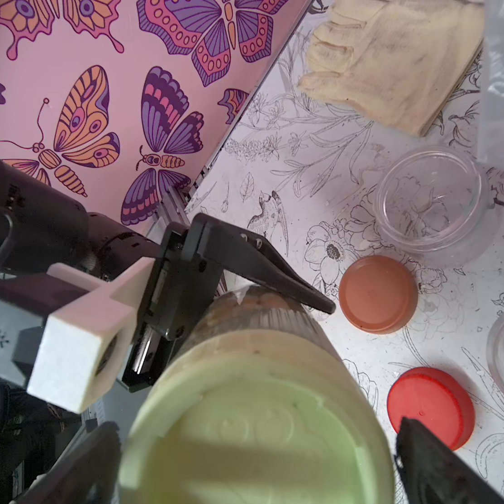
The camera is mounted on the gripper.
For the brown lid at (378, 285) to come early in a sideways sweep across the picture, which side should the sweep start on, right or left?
right

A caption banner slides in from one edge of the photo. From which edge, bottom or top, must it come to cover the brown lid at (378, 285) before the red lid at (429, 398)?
top

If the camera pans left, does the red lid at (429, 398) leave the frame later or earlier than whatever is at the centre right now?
earlier

